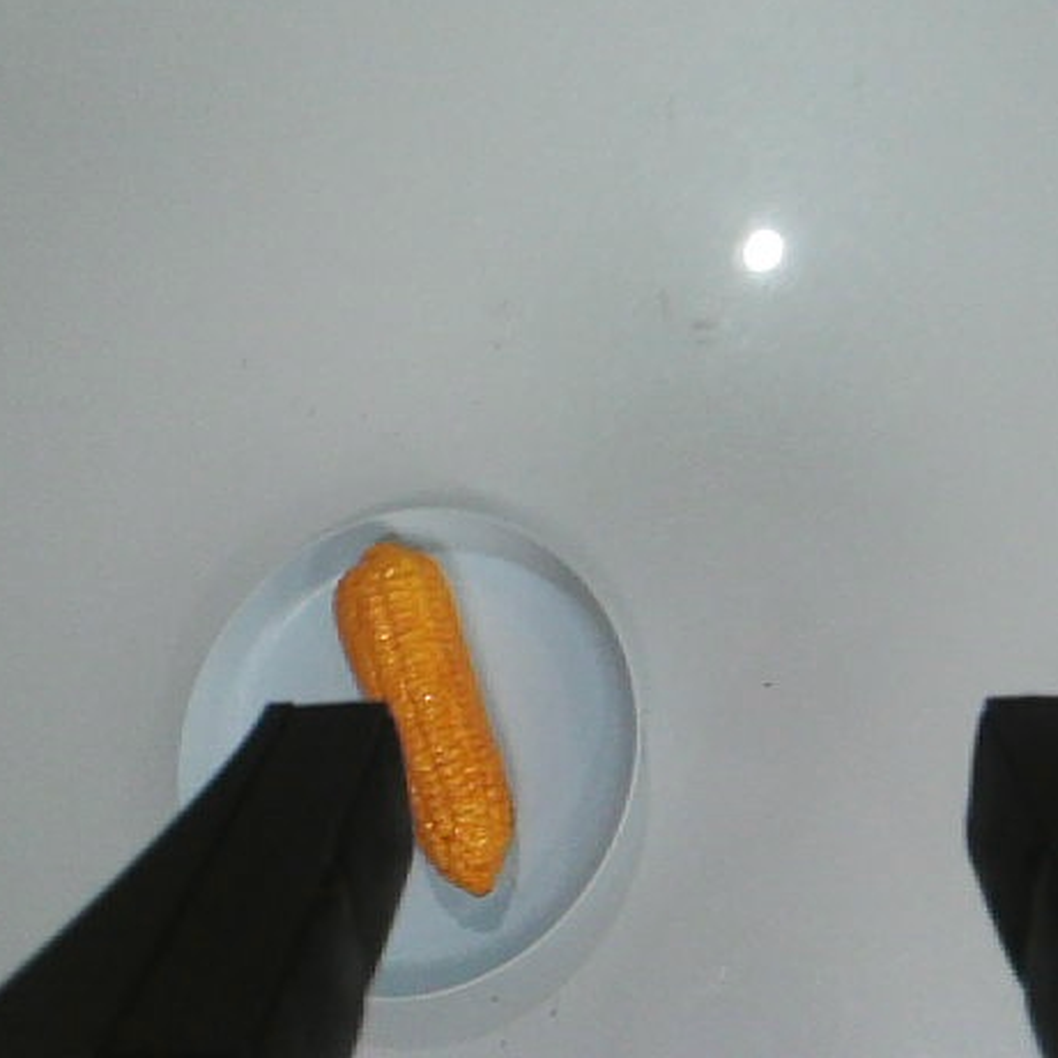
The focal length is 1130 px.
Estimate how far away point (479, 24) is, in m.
0.55
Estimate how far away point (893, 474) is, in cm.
46.3
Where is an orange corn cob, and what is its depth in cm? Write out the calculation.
Position in the image: (401, 633)
Endpoints: (375, 547), (481, 894)
Span in pixels = √((481 - 375)² + (894 - 547)²) = 363 px
Actual span ≈ 13.5 cm
Depth = focal length × actual span / span in pixels = 1130 × 13.5 / 363 = 42.0 cm
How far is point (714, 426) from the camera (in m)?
0.48
